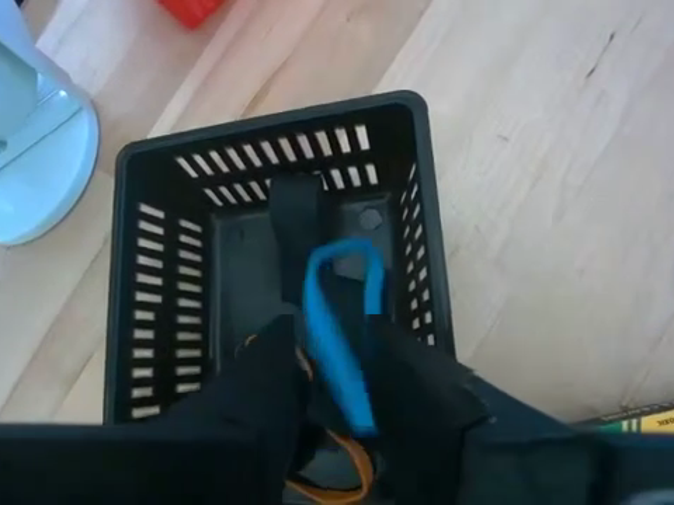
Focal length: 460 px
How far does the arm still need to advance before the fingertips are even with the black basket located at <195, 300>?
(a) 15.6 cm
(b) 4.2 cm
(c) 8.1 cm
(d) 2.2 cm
c
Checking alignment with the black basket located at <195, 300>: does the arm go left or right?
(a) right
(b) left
b
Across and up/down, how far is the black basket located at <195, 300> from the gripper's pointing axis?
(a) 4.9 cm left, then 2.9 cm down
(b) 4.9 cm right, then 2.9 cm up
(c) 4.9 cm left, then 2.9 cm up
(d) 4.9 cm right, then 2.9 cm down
a
